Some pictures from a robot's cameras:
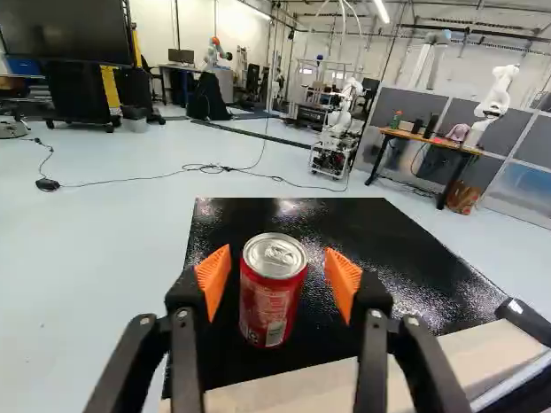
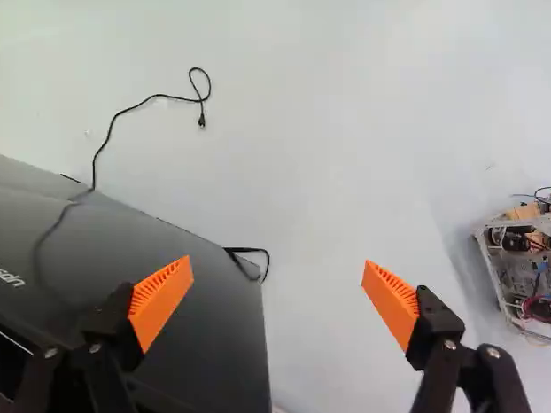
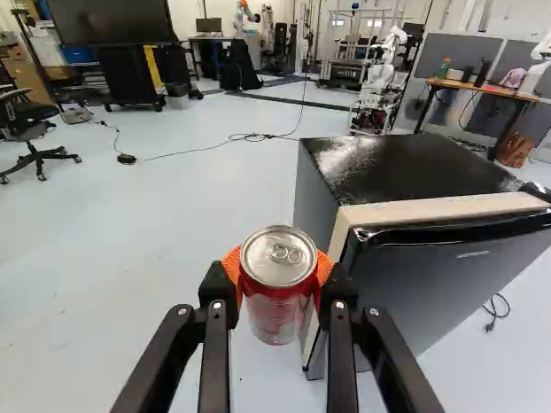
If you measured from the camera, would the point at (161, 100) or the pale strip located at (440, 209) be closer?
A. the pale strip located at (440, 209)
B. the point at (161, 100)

A. the pale strip located at (440, 209)

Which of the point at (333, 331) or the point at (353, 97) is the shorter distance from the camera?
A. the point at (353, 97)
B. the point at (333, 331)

B. the point at (333, 331)

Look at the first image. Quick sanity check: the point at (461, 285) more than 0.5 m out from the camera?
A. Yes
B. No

B. No

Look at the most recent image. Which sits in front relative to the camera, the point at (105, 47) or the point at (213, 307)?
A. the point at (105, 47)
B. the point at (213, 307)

B. the point at (213, 307)

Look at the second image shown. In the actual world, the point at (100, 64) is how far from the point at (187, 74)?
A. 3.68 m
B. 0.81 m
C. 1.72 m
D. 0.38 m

D. 0.38 m

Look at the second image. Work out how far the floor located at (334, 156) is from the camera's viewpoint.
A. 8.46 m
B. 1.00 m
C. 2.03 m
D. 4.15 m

B. 1.00 m

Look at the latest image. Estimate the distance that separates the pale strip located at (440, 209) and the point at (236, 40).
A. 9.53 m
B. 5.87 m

B. 5.87 m

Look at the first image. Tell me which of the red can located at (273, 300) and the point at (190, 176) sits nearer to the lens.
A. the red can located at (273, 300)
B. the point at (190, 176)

A. the red can located at (273, 300)

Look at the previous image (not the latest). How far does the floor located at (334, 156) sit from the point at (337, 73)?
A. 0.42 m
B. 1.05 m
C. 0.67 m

A. 0.42 m

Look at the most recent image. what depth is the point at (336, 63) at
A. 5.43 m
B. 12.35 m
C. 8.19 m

A. 5.43 m

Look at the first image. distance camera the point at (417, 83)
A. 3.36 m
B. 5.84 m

A. 3.36 m

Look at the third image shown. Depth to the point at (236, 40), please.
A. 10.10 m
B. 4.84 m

B. 4.84 m

